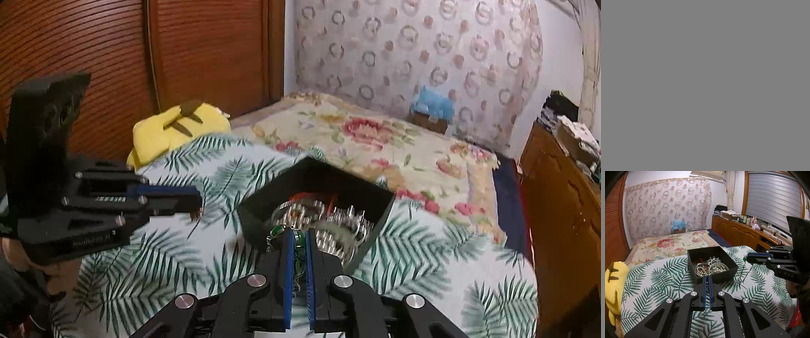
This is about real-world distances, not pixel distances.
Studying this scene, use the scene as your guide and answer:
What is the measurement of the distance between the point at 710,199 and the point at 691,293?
7.583 feet

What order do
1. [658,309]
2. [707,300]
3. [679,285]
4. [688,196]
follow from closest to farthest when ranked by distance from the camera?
[658,309]
[707,300]
[679,285]
[688,196]

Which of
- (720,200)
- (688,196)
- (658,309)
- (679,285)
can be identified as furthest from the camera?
(720,200)

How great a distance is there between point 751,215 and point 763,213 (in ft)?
1.095

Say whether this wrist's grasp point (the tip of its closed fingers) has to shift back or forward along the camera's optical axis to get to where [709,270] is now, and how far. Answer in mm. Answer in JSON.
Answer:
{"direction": "forward", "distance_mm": 124}

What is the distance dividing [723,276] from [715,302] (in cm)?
14.8

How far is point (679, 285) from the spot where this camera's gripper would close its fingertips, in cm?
12.6

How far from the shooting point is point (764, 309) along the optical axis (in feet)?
0.507

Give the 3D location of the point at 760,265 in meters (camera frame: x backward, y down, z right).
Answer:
(-0.321, 0.033, 0.260)

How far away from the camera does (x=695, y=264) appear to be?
289 mm

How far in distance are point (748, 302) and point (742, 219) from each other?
6.487 feet

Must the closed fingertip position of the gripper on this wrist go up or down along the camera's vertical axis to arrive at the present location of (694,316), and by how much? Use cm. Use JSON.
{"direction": "down", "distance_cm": 10.2}

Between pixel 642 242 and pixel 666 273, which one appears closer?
pixel 666 273

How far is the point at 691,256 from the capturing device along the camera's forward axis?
0.282 m

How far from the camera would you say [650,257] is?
0.705 meters

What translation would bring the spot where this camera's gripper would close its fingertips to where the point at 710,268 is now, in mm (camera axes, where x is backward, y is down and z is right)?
(-131, -2, 13)

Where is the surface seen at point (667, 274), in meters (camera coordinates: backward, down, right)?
(-0.242, 0.053, -0.135)

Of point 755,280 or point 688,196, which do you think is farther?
point 688,196

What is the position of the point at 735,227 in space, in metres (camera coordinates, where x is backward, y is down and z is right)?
(-1.482, -0.652, 0.582)

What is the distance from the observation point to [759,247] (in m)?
1.204

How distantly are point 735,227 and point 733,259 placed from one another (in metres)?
1.390

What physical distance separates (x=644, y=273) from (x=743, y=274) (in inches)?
14.81

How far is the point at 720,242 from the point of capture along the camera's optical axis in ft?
3.705

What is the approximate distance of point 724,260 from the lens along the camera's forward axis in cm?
28.7

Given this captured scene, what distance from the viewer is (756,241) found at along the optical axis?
1.143 metres

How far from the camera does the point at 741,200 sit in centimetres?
146.4

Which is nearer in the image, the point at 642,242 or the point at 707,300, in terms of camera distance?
the point at 707,300
